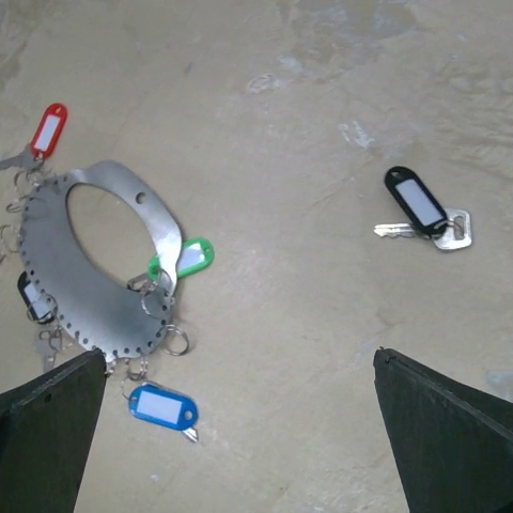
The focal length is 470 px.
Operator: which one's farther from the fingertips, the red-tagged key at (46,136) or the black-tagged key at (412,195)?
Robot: red-tagged key
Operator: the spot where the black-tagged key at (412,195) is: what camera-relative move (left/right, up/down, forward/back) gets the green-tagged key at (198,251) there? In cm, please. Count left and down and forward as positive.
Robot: [-12.9, -3.2, -4.9]
